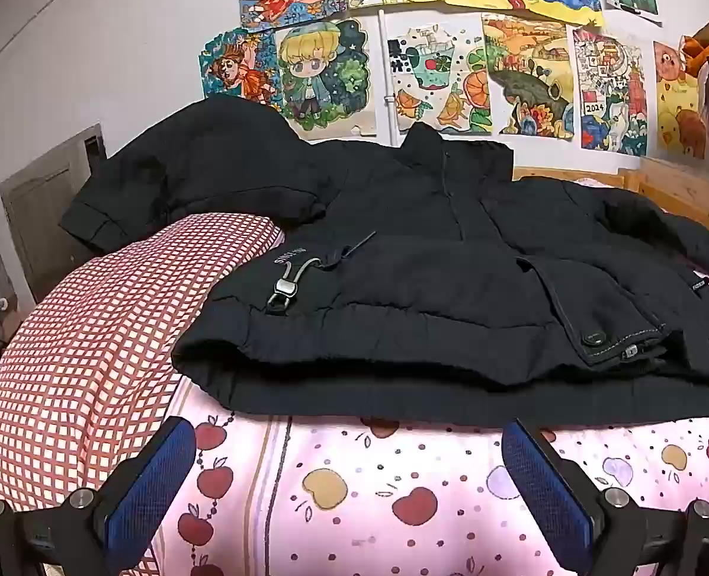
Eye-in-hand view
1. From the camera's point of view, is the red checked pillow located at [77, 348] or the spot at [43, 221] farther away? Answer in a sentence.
The spot at [43, 221] is further away.
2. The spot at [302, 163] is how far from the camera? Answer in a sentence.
That's 476 mm.
